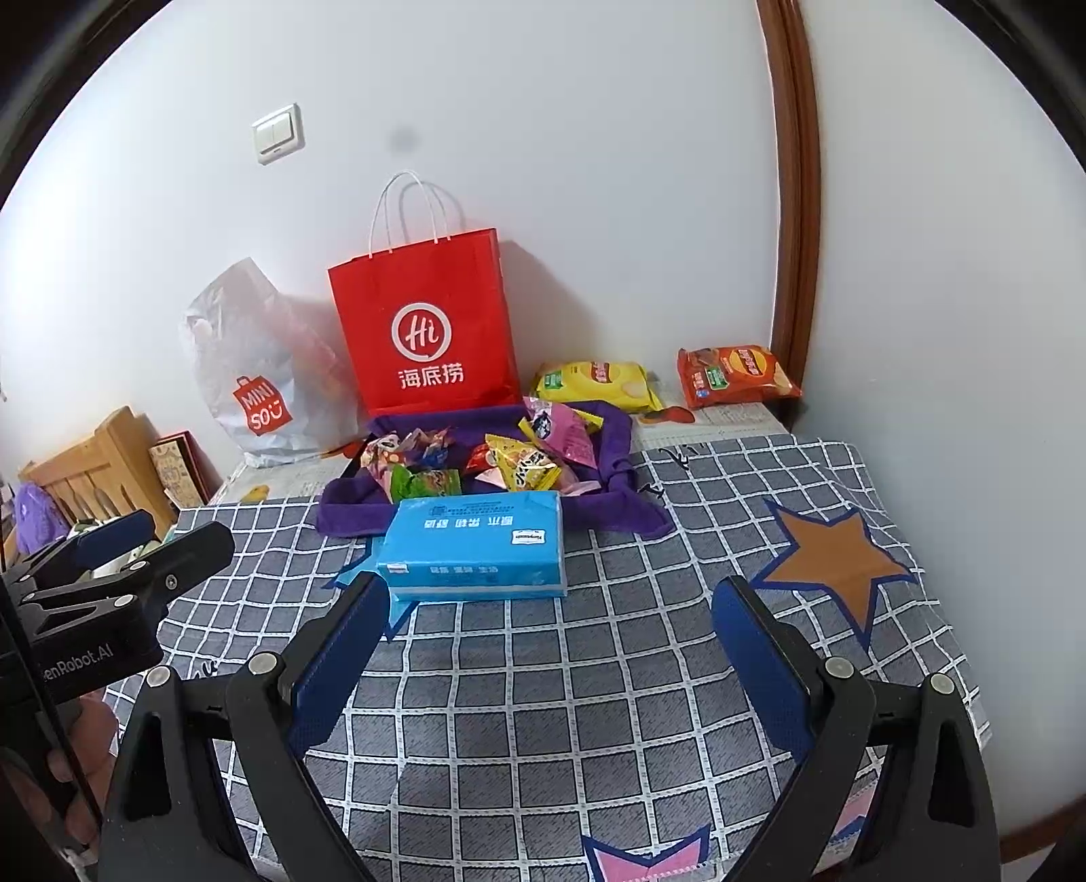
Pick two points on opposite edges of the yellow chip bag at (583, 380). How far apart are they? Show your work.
True span ~ 17.3 cm
Opposite edges: (540, 373), (655, 392)
Span in pixels = sqrt((655 - 540)**2 + (392 - 373)**2) = 117 px
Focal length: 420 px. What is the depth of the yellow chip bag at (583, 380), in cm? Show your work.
Distance from the camera = focal length * true span / span in pixels = 420 * 17.3 / 117 = 62.1 cm
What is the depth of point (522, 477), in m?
0.420
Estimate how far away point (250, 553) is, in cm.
40.9
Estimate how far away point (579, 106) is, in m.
0.432
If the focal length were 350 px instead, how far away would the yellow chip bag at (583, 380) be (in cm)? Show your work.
Distance from the camera = focal length * true span / span in pixels = 350 * 17.3 / 117 = 51.8 cm
